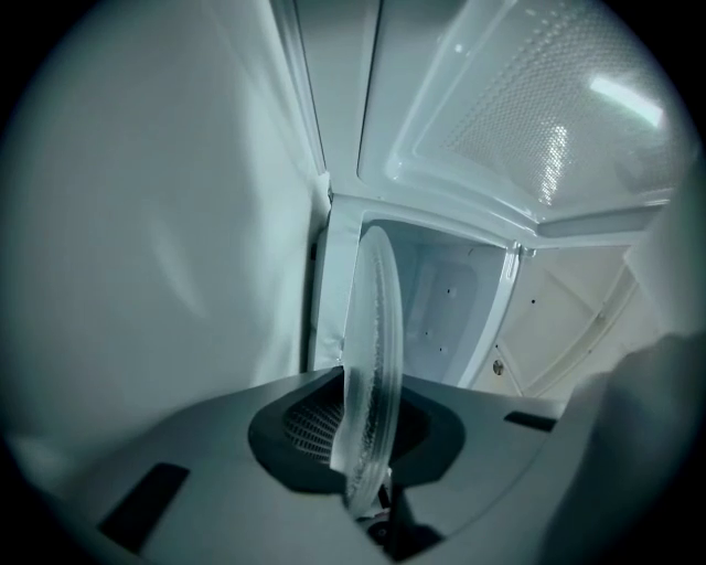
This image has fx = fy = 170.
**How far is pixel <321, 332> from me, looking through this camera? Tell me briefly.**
Approximately 16.2 centimeters.

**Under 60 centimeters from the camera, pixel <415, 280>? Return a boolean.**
true

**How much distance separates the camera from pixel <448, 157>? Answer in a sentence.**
It's roughly 7.2 centimeters from the lens.

